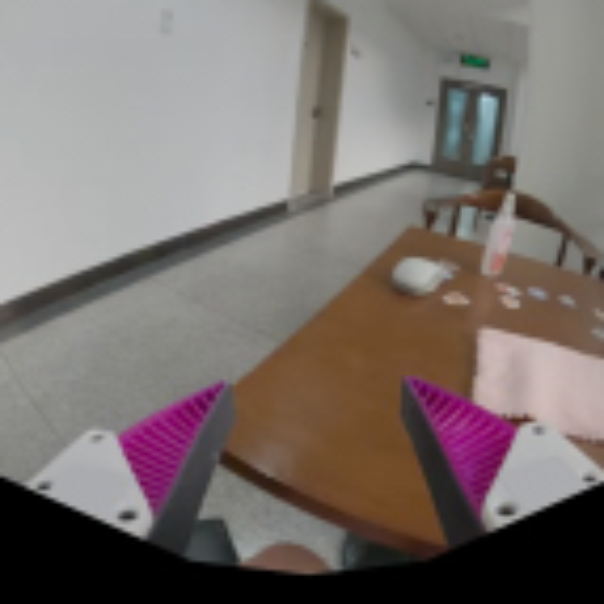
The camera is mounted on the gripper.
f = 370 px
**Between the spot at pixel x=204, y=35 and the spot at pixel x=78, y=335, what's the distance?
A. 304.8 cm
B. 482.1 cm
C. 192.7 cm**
C

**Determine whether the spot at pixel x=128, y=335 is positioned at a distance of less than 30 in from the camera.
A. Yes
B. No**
B

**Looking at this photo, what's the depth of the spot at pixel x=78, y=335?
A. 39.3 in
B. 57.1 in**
B

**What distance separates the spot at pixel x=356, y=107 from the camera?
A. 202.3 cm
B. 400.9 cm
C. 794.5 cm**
B

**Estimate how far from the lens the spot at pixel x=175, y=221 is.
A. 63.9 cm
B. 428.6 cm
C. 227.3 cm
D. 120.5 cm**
C

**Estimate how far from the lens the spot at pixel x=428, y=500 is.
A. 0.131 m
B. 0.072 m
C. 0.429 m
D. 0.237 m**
D

